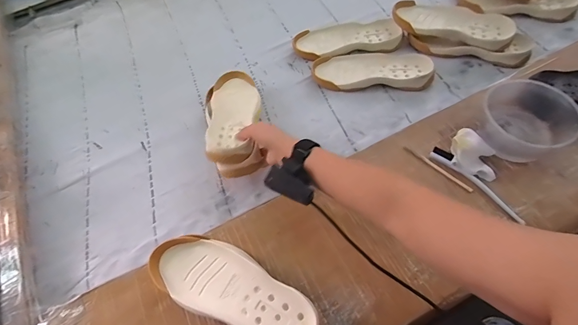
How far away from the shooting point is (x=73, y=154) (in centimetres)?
69.0

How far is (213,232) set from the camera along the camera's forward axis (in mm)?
545

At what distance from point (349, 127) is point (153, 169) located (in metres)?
0.391

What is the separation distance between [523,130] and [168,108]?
2.241ft

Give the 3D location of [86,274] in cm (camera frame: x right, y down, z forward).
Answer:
(-33.9, 18.7, 56.2)

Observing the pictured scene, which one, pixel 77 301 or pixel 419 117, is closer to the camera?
pixel 77 301

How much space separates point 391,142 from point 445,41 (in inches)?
12.43

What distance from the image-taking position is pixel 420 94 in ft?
2.308

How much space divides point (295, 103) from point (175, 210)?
320 millimetres

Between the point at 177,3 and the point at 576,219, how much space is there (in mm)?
987

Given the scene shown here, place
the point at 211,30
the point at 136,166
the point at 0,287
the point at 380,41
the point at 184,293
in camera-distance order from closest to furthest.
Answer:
1. the point at 184,293
2. the point at 0,287
3. the point at 136,166
4. the point at 380,41
5. the point at 211,30

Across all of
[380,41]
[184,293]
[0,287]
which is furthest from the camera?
[380,41]

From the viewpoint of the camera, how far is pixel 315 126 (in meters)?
0.675

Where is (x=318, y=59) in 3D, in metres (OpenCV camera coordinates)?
(0.066, -0.229, 0.750)

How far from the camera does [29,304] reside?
1.646ft

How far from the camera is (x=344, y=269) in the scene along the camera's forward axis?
511 mm

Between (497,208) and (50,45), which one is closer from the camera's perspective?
(497,208)

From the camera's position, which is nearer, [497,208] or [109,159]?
[497,208]

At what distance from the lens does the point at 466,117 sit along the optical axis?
2.060ft

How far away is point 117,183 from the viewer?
0.645m

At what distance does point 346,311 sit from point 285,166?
0.222m

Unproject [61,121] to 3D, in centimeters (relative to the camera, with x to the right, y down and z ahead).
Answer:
(-50.2, -9.1, 73.8)

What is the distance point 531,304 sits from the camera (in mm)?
251
